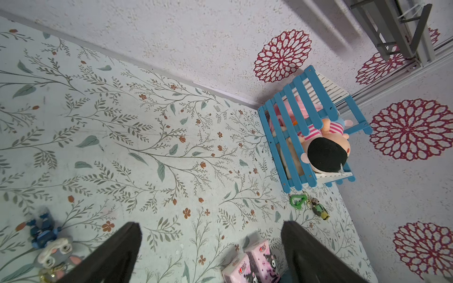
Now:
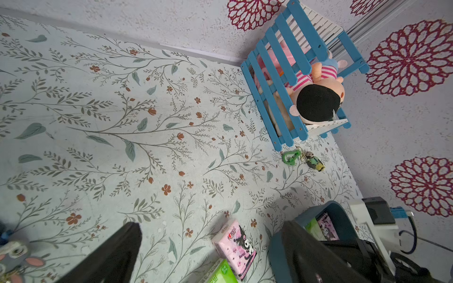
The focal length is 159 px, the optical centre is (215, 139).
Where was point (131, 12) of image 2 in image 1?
[178, 57]
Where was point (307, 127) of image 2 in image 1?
[316, 175]
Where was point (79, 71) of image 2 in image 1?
[130, 97]
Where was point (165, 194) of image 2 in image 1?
[185, 217]
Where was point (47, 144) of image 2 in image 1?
[97, 155]
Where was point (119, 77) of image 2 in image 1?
[160, 106]
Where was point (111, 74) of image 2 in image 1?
[154, 103]
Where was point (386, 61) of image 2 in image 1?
[387, 126]
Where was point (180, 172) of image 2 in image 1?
[199, 199]
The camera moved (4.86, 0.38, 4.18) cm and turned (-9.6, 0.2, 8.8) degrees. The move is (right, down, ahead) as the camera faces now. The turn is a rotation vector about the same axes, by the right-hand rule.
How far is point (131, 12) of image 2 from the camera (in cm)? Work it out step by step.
In image 1: (178, 57)
Lens distortion: small, but non-square pixels can throw off triangulation
Depth ≈ 36.3 cm
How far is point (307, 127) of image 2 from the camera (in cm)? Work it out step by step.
In image 1: (316, 175)
Lens distortion: small
With the camera's turn undone = (316, 175) rotated by (9.6, -0.2, -8.8) degrees = (316, 132)
Disparity in x = 316 - 307 = 9 px, too small to triangulate
Depth ≈ 40.3 cm
